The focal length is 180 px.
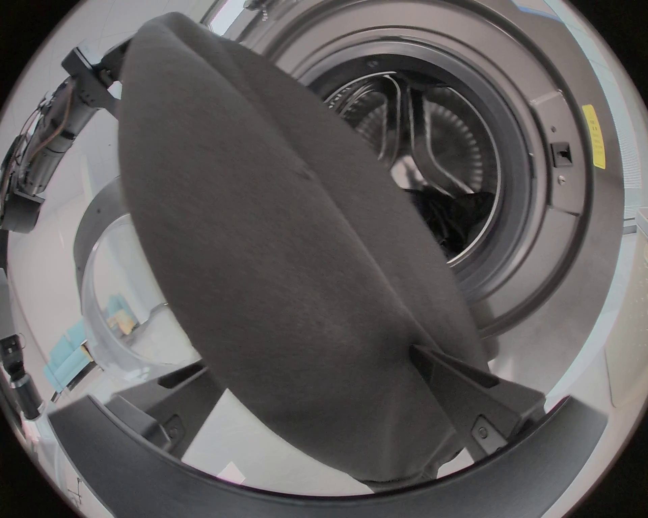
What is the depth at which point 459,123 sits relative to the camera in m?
0.274

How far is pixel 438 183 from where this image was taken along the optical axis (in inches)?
13.20

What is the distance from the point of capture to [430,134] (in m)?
0.303

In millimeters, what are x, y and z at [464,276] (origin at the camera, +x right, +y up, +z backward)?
(161, -21, -168)

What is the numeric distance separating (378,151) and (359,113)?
0.114 meters

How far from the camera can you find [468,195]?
28.9 cm

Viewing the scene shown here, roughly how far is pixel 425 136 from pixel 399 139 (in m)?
0.059

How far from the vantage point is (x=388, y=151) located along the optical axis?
365 millimetres

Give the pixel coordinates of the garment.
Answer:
(284, 242)

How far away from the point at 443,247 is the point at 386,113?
1.109 feet

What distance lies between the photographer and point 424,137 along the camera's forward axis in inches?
12.10

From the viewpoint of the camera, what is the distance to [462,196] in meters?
0.302

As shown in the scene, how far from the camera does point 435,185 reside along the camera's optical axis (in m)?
0.341

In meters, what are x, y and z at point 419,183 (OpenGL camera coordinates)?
(0.222, 0.175, -0.364)

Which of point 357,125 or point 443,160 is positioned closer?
point 443,160

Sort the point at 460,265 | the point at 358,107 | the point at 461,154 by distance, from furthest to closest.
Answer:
the point at 358,107 > the point at 461,154 > the point at 460,265

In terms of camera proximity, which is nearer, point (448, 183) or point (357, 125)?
point (448, 183)

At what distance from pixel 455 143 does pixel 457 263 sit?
30.6 cm
